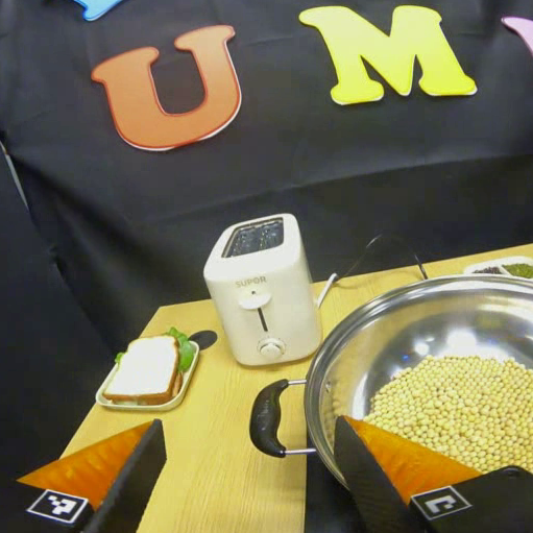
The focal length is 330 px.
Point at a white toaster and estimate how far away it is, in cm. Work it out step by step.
Pixel: (255, 270)
Edges: (214, 303), (310, 281)
Size in pixels = sqrt((310 - 214)^2 + (303 - 281)^2) = 98 px
Actual size ≈ 12.4 cm
Depth = focal length * actual size / size in pixels = 330 * 12.4 / 98 = 41.8 cm
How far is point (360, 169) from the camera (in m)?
0.62
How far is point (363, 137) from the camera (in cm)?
58.2
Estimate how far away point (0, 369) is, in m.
0.56
